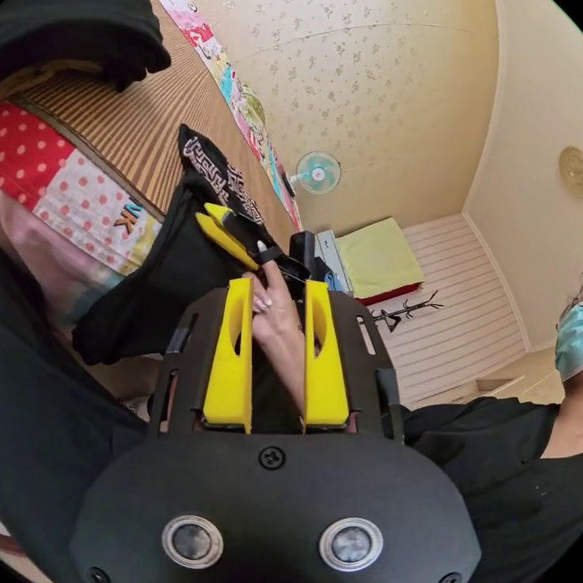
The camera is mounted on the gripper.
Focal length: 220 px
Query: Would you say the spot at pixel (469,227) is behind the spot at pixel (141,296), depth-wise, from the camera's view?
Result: yes
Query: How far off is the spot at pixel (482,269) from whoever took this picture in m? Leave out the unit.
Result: 2.92
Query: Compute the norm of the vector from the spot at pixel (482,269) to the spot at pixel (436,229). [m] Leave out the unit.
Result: 1.07
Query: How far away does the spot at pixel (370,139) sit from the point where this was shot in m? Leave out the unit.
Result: 2.03
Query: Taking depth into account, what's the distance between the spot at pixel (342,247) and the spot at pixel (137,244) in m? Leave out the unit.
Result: 3.18
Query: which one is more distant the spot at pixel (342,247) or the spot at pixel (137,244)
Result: spot at pixel (342,247)
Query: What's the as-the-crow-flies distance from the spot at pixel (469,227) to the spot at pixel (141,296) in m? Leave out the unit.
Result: 4.70
